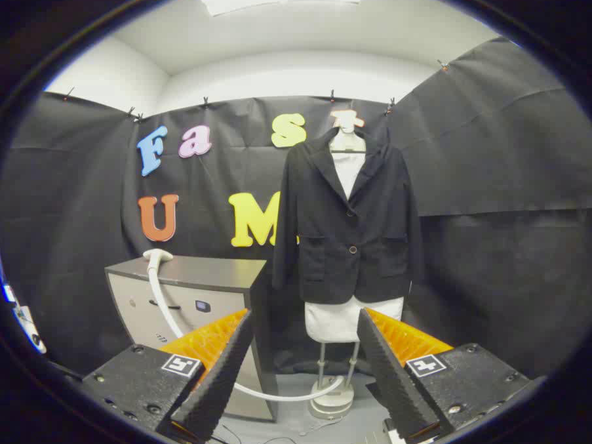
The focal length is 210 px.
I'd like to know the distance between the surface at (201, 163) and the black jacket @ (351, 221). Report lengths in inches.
35.7

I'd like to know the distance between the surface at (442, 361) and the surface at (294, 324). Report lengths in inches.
43.1

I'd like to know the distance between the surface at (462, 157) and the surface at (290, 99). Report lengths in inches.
40.2

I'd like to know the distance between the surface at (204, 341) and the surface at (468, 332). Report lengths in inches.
36.1

